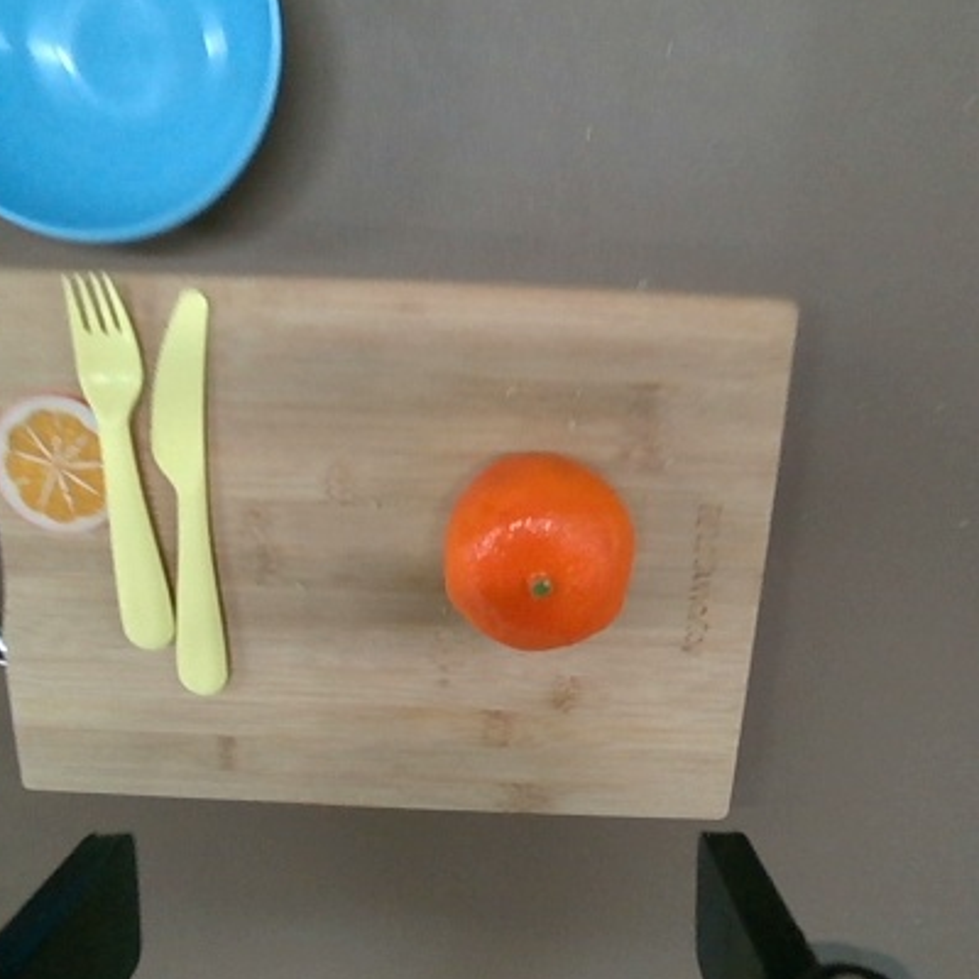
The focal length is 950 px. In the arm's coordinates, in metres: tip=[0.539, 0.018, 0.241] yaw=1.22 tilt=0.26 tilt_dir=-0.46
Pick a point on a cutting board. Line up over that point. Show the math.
Cutting board: pixel (361, 397)
Where the gripper would land: (468, 455)
Offset right in the picture ≈ -0.042 m
Offset up in the picture ≈ 0.024 m
Picture right, in the arm's axes = (cos(yaw), sin(yaw)) = (cos(1.22), sin(1.22)) = (0.344, 0.939)
Picture up, in the arm's axes = (-sin(yaw), cos(yaw)) = (-0.939, 0.344)
Move = offset right × picture right + offset up × picture up = -0.042 × (0.344, 0.939) + 0.024 × (-0.939, 0.344) = (-0.037, -0.031) m
Goal = tip + move = (0.539, 0.018) + (-0.037, -0.031) = (0.502, -0.013) m
Length of the move = √((-0.037)² + (-0.031)²) = 0.048 m
Lined up to begin with (within 0.02 m)? 0.048 ≥ 0.02, so no
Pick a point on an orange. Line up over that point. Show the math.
Orange: pixel (539, 534)
Where the gripper would land: (468, 455)
Offset right in the picture ≈ 0.027 m
Offset up in the picture ≈ -0.013 m
Picture right, in the arm's axes = (cos(yaw), sin(yaw)) = (cos(1.22), sin(1.22)) = (0.344, 0.939)
Picture up, in the arm's axes = (-sin(yaw), cos(yaw)) = (-0.939, 0.344)
Move = offset right × picture right + offset up × picture up = 0.027 × (0.344, 0.939) + (-0.013) × (-0.939, 0.344) = (0.021, 0.021) m
Goal = tip + move = (0.539, 0.018) + (0.021, 0.021) = (0.560, 0.039) m
Length of the move = √(0.021² + 0.021²) = 0.030 m
Lined up to begin with (within 0.02 m)? 0.030 ≥ 0.02, so no
